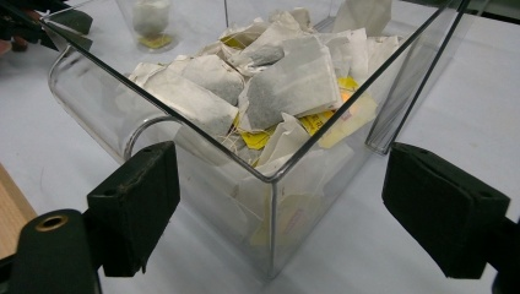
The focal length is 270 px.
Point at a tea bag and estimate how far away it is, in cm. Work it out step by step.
Position in the image: (362, 14)
Opposite edges: (336, 18), (390, 18)
Size in the image = 390 - 336 = 54 px
Physical size: about 3.3 cm
Depth = focal length * physical size / size in the image = 270 * 3.3 / 54 = 16.5 cm
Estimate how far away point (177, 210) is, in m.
0.166
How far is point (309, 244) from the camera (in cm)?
15.1
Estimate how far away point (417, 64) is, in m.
0.129
